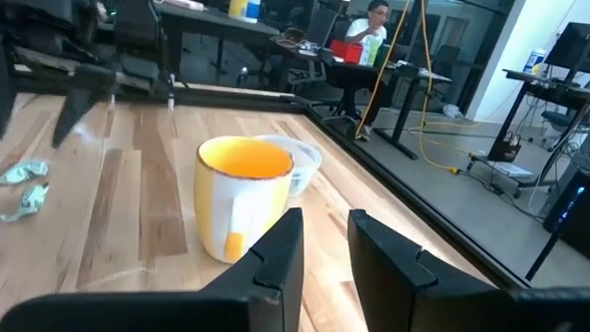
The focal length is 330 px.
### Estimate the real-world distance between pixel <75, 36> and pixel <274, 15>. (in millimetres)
About 3410 mm apart.

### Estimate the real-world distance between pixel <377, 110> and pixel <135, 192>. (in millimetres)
About 3383 mm apart.

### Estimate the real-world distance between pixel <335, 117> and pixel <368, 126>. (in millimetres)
About 2911 mm apart.

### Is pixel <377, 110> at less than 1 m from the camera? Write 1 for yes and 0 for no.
0

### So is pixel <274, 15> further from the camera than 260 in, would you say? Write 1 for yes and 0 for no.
0

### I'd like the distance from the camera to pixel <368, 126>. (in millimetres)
Pixel <368, 126> sits about 3574 mm away.

